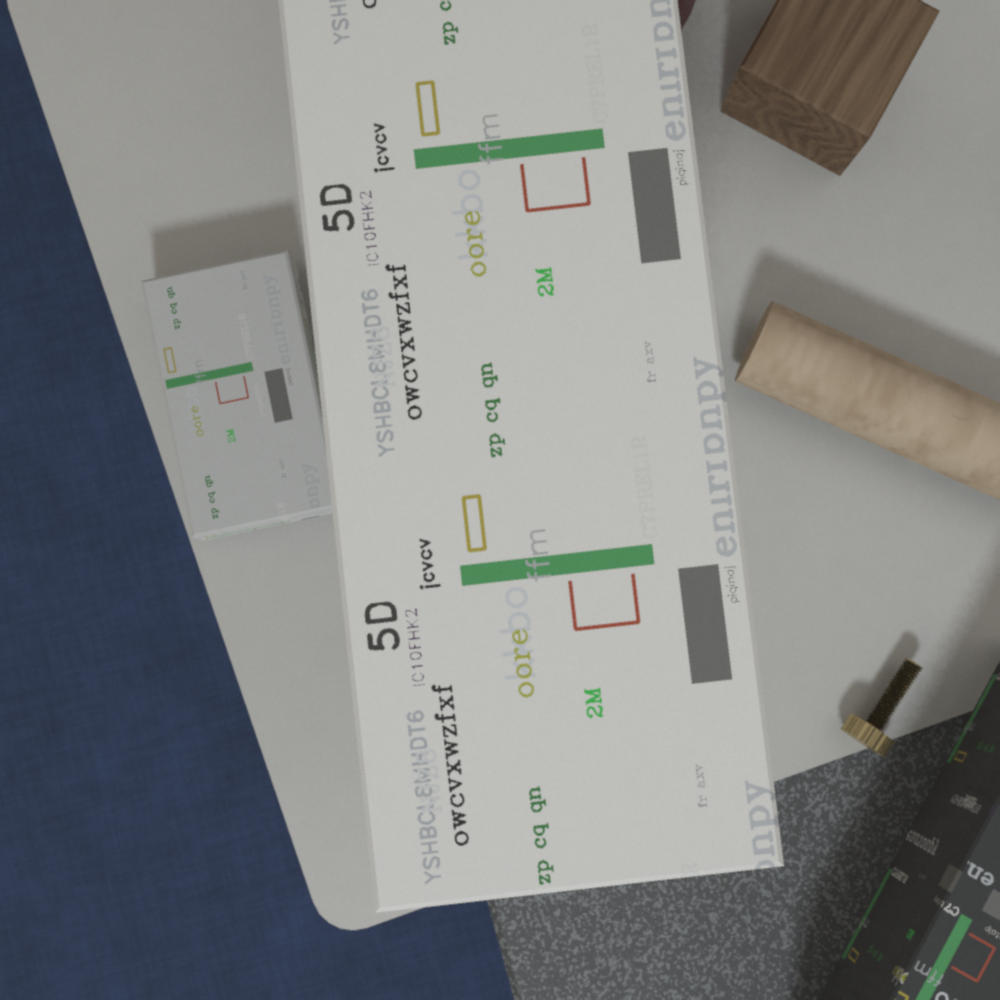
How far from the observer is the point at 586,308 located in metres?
0.238

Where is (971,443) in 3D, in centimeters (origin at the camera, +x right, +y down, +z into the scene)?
(12.8, -1.5, 43.3)

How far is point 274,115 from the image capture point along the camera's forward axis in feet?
1.524

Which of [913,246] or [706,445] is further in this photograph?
[913,246]

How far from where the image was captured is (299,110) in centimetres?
24.0

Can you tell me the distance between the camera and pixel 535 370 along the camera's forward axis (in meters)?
0.237

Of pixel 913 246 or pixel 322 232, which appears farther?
pixel 913 246

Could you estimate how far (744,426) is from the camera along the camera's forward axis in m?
0.458

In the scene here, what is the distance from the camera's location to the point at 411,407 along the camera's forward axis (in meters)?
0.237

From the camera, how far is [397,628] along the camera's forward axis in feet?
0.770

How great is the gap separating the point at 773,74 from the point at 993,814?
0.200 metres

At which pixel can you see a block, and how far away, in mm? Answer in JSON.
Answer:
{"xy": [827, 73], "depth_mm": 425}

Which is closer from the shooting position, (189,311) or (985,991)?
(985,991)

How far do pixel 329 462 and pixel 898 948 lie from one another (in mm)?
244

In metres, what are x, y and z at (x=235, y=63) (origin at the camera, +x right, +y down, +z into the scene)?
(-0.077, -0.127, 0.466)

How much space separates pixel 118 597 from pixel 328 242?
3.585 ft

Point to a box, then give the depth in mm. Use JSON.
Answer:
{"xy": [527, 447], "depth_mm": 236}

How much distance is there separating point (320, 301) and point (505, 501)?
4.1 cm

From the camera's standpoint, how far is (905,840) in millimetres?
447
